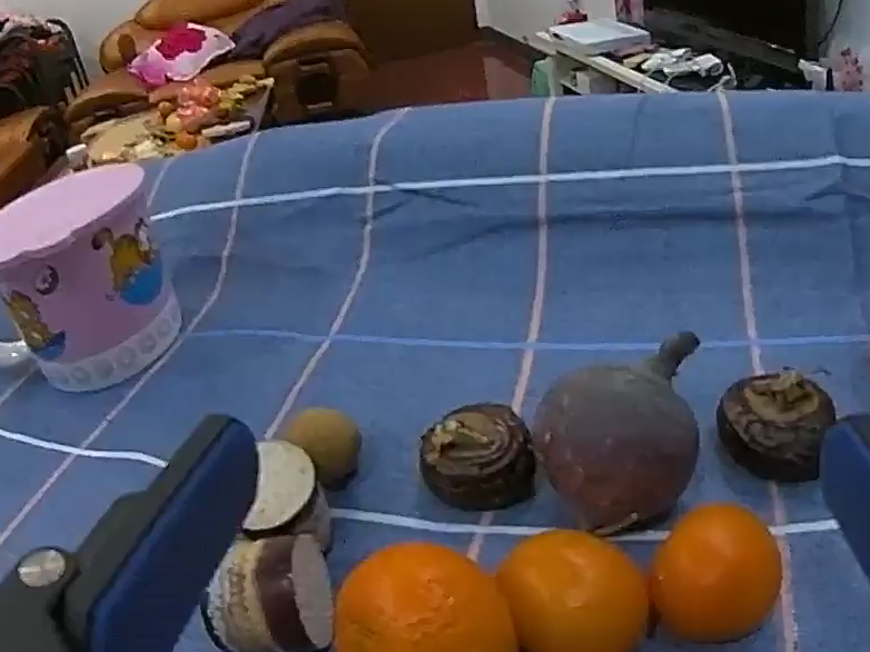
Looking at the picture, what's the actual width of the purple round fruit?
=> 1.7 inches
Between the large orange at <423, 623> and the pink cartoon mug at <70, 256>, how far is it?
=> 8.9 inches
